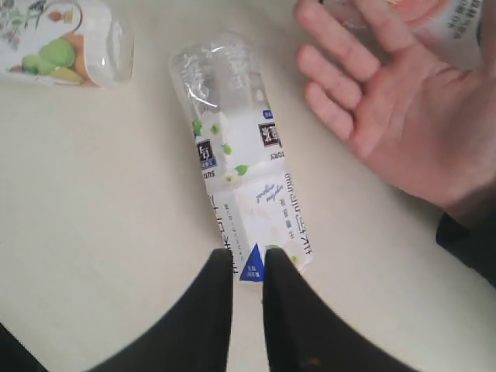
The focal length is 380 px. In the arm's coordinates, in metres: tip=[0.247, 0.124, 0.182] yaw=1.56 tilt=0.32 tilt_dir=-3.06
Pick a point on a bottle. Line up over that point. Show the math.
Bottle: at (215, 73)
Spot straight below the gripper: (248, 215)
Gap right in the picture ≈ -0.024 m
Gap up in the picture ≈ 0.093 m
Picture right, in the arm's axes = (cos(yaw), sin(yaw)) = (cos(1.56), sin(1.56)) = (0.011, 1.000)
Picture up, in the arm's axes = (-sin(yaw), cos(yaw)) = (-1.000, 0.011)
Move = gap right × picture right + gap up × picture up = -0.024 × (0.011, 1.000) + 0.093 × (-1.000, 0.011) = (-0.093, -0.023) m
Goal = tip + move = (0.247, 0.124) + (-0.093, -0.023) = (0.154, 0.101) m
Length of the move = √((-0.093)² + (-0.023)²) = 0.096 m
Already lined up (within 0.02 m)? 0.096 ≥ 0.02, so no
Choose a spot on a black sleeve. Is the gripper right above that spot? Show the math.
Black sleeve: at (474, 246)
Spot straight below the gripper: (248, 215)
Gap right in the picture ≈ 0.131 m
Gap up in the picture ≈ -0.012 m
Picture right, in the arm's axes = (cos(yaw), sin(yaw)) = (cos(1.56), sin(1.56)) = (0.011, 1.000)
Picture up, in the arm's axes = (-sin(yaw), cos(yaw)) = (-1.000, 0.011)
Move = gap right × picture right + gap up × picture up = 0.131 × (0.011, 1.000) + (-0.012) × (-1.000, 0.011) = (0.013, 0.131) m
Goal = tip + move = (0.247, 0.124) + (0.013, 0.131) = (0.260, 0.255) m
Length of the move = √(0.013² + 0.131²) = 0.132 m
Lined up (within 0.02 m)? 0.132 ≥ 0.02, so no
